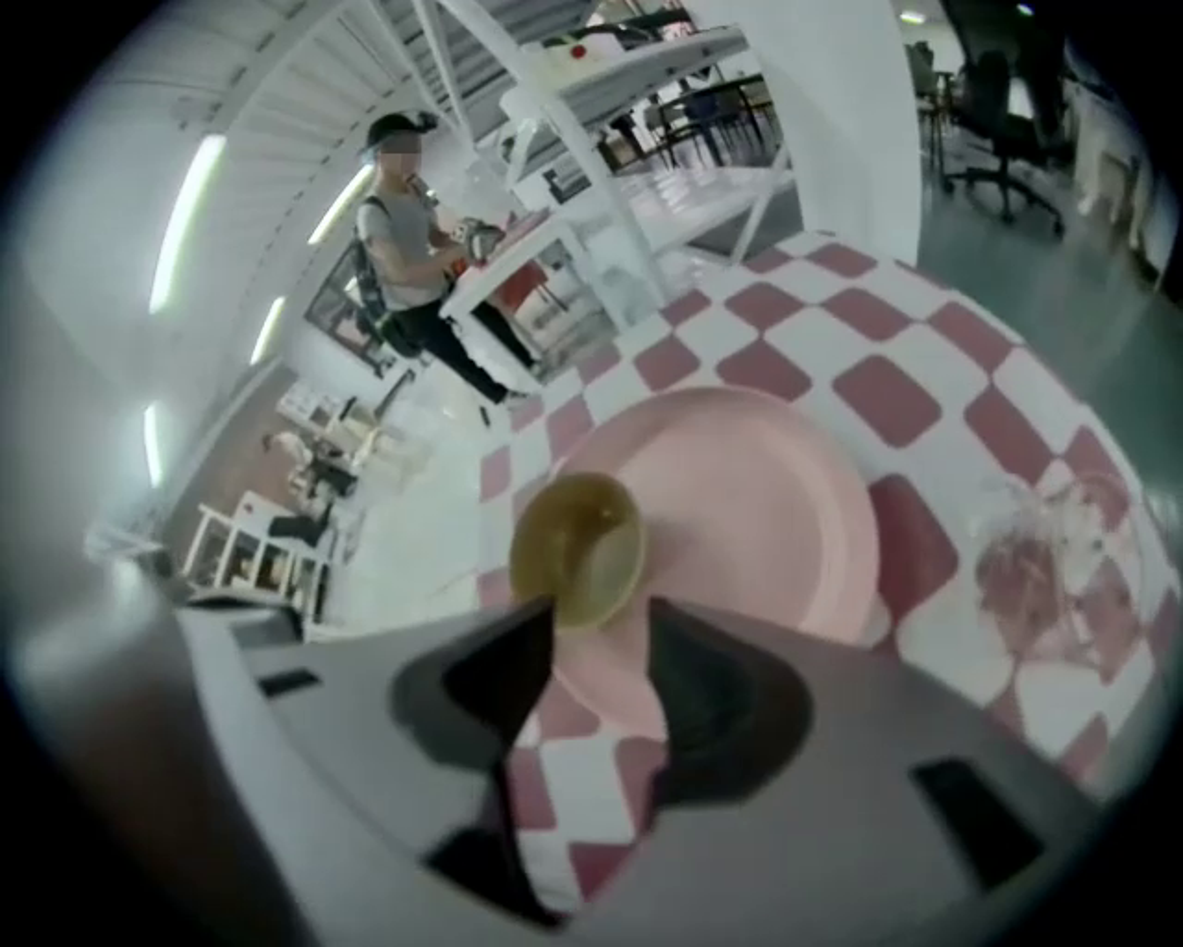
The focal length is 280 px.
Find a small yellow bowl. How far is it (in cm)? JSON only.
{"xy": [577, 550], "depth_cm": 23.5}
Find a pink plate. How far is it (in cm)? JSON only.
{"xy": [758, 515], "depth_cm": 17.7}
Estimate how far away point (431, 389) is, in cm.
327.4
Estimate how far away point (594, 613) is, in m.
0.194
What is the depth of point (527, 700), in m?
0.073
